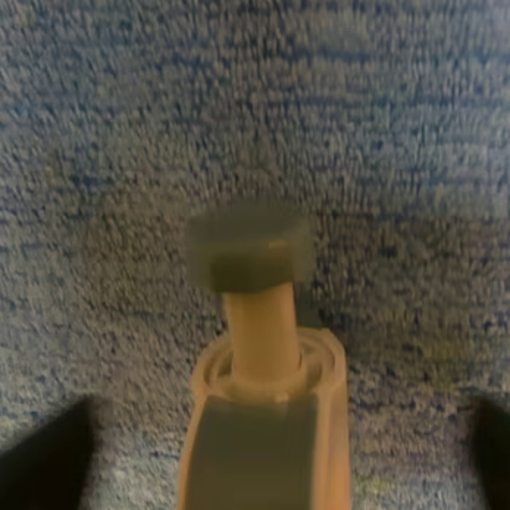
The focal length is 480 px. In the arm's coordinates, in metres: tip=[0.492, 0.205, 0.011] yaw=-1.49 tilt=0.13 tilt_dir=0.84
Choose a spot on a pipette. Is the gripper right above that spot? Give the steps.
Pipette: at (257, 319)
Spot straight below the gripper: (282, 375)
Error right in the image ≈ -0.002 m
Error up in the image ≈ 0.024 m
Image right, in the arm's axes = (cos(yaw), sin(yaw)) = (cos(-1.49), sin(-1.49)) = (0.081, -0.997)
Image up, in the arm's axes = (-sin(yaw), cos(yaw)) = (0.997, 0.081)
Move = error right · image right + error up · image up = -0.002 · (0.081, -0.997) + 0.024 · (0.997, 0.081) = (0.024, 0.004) m
Goal = tip + move = (0.492, 0.205) + (0.024, 0.004) = (0.516, 0.209) m
Distance to move = √(0.024² + 0.004²) = 0.024 m
Lined up (within 0.02 m)? 0.024 ≥ 0.02, so no
